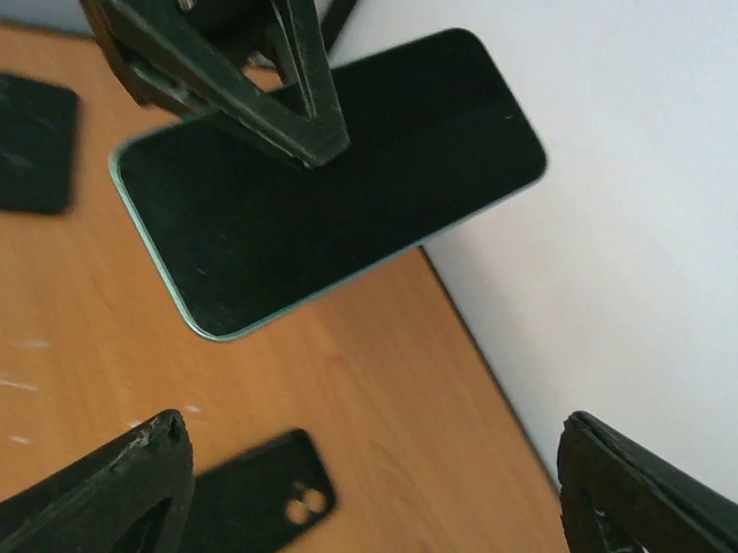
Distance-wise, which is closer to the fingertips: the dark slab or the phone? Use a full sentence.
The jaws are nearer to one of the dark slab and the phone, namely the phone.
